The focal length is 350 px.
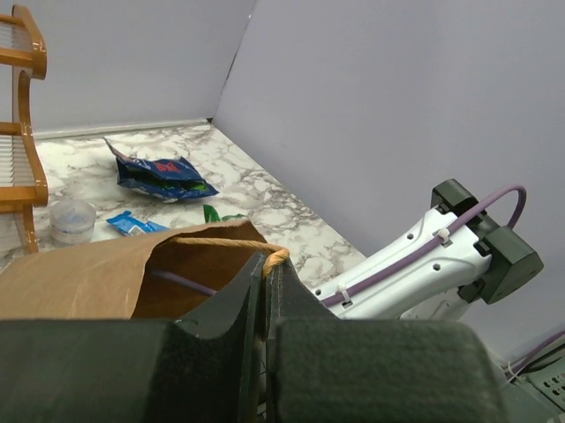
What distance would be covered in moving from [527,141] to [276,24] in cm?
63.9

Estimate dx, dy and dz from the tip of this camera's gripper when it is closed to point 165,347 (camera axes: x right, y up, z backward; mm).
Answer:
(-4, 6, 117)

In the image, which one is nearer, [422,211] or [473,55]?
[473,55]

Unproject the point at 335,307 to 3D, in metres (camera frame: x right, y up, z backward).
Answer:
(0.041, -0.077, -0.290)

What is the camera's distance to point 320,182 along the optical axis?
937 millimetres

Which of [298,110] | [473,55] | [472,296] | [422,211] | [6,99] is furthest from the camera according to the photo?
[298,110]

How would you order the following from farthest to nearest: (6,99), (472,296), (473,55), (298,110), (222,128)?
1. (222,128)
2. (298,110)
3. (473,55)
4. (6,99)
5. (472,296)

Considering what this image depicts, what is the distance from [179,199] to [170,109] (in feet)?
1.207

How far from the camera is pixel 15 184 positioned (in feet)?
1.293

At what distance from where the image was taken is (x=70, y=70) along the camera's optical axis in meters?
0.652

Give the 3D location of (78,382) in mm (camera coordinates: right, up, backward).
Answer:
(-18, -14, -29)

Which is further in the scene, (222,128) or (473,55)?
(222,128)

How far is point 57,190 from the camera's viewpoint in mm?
593

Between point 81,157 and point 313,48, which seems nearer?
point 81,157

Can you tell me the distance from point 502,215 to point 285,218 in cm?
47.2

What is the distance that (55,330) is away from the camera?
0.107 ft

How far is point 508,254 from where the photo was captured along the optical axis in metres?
0.278

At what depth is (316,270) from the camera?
0.752 metres

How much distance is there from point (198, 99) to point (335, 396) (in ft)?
3.403

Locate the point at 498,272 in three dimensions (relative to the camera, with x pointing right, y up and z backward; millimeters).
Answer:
(180, -48, -291)

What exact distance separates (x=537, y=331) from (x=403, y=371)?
36.62 inches

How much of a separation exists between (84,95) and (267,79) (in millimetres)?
453

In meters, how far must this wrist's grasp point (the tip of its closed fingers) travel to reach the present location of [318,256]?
0.651

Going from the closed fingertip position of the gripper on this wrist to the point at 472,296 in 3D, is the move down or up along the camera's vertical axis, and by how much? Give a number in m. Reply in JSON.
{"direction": "down", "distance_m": 0.062}

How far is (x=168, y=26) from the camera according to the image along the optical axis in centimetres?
74.9

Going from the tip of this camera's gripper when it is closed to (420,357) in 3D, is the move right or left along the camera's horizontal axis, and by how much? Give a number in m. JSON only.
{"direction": "right", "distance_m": 0.019}

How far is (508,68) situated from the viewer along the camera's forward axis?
0.645 m
